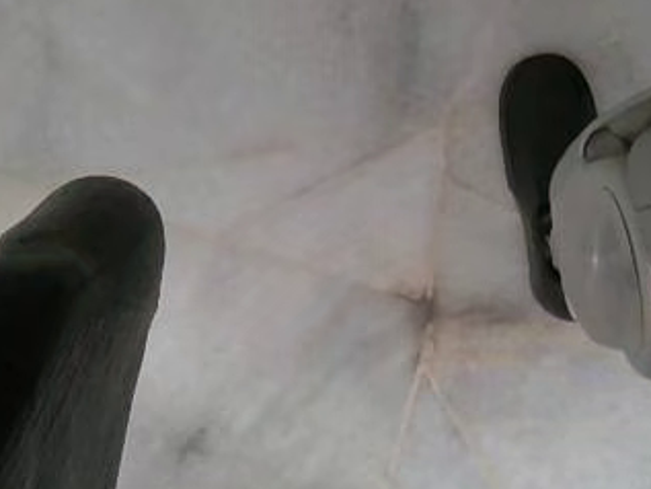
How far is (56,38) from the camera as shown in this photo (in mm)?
585

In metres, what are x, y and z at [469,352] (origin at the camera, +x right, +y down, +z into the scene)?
(0.102, 0.076, 0.596)

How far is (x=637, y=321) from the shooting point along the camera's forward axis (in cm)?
23.2

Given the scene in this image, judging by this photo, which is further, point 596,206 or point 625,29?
point 625,29

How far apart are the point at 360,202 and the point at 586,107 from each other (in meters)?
0.167

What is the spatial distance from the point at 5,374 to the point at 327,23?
0.524 metres

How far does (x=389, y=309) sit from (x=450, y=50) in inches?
7.34

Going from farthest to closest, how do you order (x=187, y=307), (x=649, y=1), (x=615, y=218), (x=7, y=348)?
(x=187, y=307) → (x=649, y=1) → (x=615, y=218) → (x=7, y=348)

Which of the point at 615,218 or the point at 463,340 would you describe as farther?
the point at 463,340

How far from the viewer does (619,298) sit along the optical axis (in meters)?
0.250

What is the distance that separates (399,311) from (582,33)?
229 millimetres

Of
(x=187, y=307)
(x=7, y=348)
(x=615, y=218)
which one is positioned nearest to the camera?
(x=7, y=348)

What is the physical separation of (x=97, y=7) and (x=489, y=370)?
0.375 meters

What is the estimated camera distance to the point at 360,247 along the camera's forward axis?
592 millimetres

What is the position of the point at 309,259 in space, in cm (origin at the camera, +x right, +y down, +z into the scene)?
(-1.1, 1.0, 59.8)

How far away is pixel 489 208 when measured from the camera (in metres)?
0.575

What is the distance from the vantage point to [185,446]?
635 millimetres

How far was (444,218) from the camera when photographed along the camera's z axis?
1.906 feet

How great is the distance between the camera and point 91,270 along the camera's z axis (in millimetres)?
79

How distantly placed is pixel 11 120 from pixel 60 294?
570 mm

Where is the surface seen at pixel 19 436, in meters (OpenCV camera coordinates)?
(-0.022, 0.014, 0.064)

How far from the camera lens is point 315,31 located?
566 millimetres

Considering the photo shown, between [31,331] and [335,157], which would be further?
[335,157]
